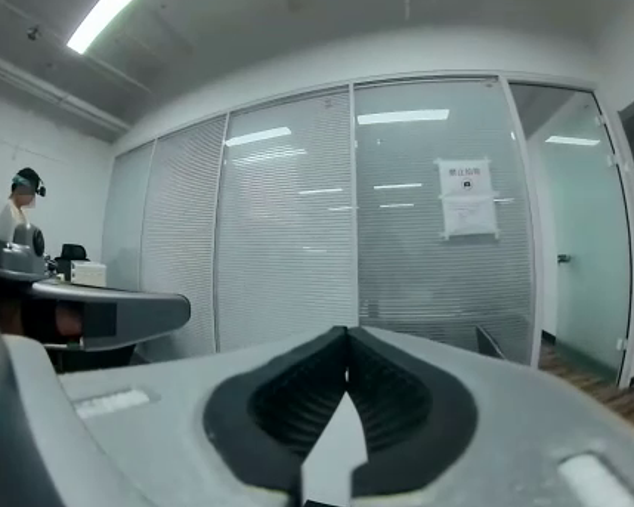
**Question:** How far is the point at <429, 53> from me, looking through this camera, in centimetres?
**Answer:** 121.2 centimetres

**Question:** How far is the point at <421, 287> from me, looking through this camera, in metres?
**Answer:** 1.294 metres

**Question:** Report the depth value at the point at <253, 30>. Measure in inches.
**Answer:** 69.2 inches

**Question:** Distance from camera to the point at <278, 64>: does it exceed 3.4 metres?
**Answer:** no

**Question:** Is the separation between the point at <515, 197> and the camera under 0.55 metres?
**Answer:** no

